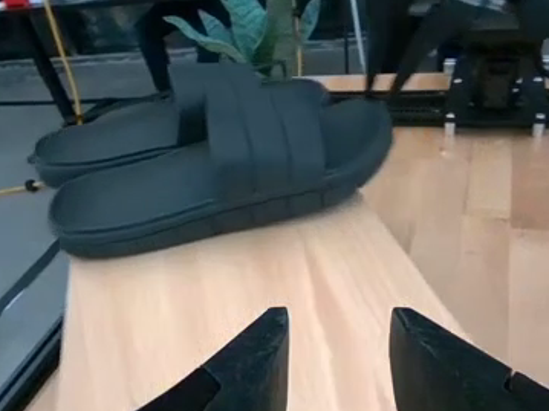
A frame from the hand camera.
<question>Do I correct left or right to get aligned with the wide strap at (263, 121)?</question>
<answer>Left.</answer>
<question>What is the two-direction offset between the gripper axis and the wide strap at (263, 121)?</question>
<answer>1.3 in to the left, then 0.9 in up.</answer>
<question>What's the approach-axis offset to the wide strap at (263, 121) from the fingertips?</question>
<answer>9.3 in.</answer>
